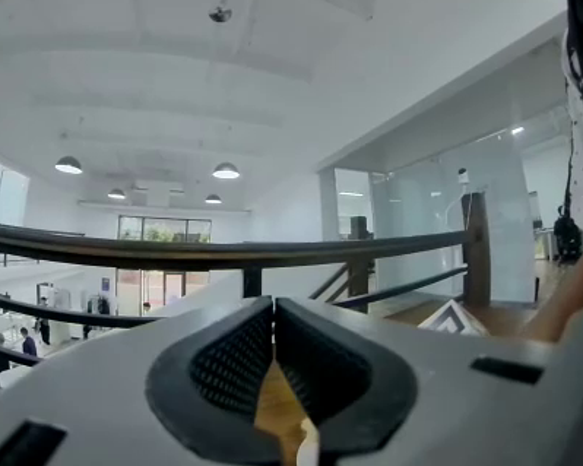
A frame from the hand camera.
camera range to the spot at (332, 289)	2.9 m
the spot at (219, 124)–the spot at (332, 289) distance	4.1 m
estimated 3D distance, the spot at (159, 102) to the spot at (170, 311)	4.0 m
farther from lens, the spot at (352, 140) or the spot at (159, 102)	the spot at (159, 102)
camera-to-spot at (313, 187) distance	4.0 m
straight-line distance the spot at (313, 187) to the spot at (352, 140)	1.4 m
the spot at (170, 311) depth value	1.8 m
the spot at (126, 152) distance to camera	4.8 m
